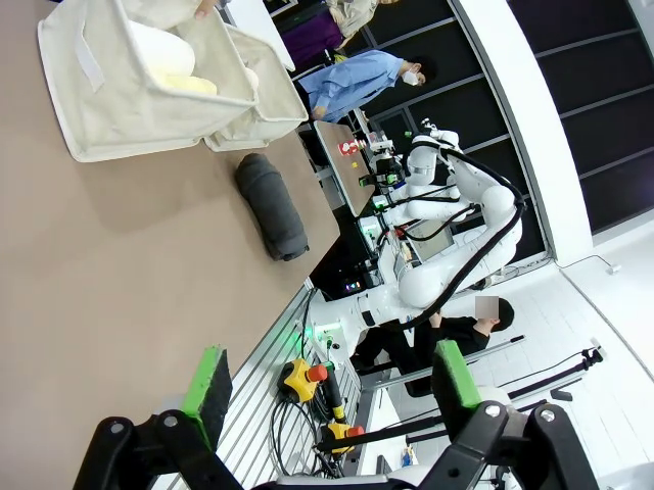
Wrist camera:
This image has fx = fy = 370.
The spot at pixel column 520, row 354 and the spot at pixel column 553, row 281: which of them is farther from the lens?
the spot at pixel column 553, row 281
I want to know how far the spot at pixel column 545, row 257 is from the spot at pixel column 171, row 446. No need to be exact. Say it as you would aloud.
four hundred sixty-six centimetres
Measure the straight-line distance from the spot at pixel column 553, row 281 to the spot at pixel column 520, row 354. No need to be exact. Say it as you would aloud.
one hundred sixteen centimetres
